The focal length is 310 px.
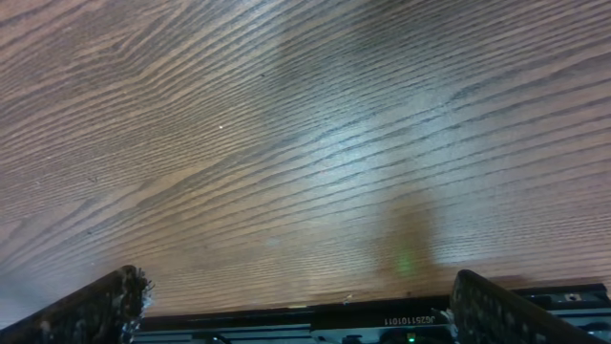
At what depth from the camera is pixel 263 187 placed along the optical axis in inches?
9.11

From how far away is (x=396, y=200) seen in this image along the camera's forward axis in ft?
0.718

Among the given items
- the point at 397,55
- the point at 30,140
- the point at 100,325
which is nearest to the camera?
the point at 100,325

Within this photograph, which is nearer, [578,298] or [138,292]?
[138,292]

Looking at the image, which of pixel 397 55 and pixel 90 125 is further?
pixel 90 125

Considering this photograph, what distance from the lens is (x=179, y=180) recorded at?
0.240 metres

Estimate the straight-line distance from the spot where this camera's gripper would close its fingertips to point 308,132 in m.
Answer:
0.116

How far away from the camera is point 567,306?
0.818ft

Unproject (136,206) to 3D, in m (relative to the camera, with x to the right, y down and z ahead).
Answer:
(-0.145, 0.032, 0.270)

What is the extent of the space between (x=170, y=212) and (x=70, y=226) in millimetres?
128

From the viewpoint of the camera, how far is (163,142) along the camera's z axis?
8.58 inches

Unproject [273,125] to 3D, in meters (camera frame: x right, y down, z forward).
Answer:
(-0.018, -0.028, 0.195)

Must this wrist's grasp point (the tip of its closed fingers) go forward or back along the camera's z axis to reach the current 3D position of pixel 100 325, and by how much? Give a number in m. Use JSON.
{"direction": "back", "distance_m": 0.021}

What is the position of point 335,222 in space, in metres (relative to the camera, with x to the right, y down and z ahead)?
(0.026, 0.040, 0.244)

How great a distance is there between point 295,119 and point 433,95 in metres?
0.079

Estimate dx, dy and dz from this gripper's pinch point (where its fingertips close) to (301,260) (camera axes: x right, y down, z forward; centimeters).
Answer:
(-0.1, 4.7, 18.9)

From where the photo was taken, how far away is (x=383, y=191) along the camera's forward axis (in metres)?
0.216

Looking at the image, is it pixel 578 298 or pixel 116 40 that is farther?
pixel 578 298

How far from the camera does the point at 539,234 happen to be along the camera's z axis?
0.717ft

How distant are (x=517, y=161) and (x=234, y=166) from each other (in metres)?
0.182

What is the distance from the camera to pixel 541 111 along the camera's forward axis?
0.163 m

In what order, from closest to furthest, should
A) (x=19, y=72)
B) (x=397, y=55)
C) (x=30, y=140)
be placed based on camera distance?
1. (x=397, y=55)
2. (x=19, y=72)
3. (x=30, y=140)

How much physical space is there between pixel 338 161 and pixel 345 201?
36mm

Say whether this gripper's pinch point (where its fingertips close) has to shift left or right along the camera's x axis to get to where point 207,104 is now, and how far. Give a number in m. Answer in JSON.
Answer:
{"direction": "left", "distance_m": 0.059}

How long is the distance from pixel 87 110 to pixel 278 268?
0.204 meters

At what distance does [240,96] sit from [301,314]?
25.3cm

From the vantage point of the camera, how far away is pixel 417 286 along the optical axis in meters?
0.281
